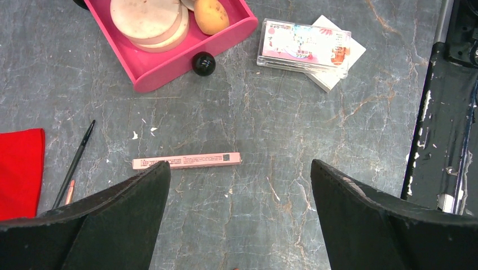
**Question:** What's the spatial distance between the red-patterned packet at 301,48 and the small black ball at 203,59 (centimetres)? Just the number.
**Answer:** 12.5

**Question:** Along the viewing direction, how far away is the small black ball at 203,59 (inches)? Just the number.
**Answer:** 11.8

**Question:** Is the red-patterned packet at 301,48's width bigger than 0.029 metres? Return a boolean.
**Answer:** true

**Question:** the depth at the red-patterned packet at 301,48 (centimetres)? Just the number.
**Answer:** 31.0

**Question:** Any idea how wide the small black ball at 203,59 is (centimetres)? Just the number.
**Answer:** 2.9

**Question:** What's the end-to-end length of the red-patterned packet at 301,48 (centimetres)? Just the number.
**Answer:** 11.4

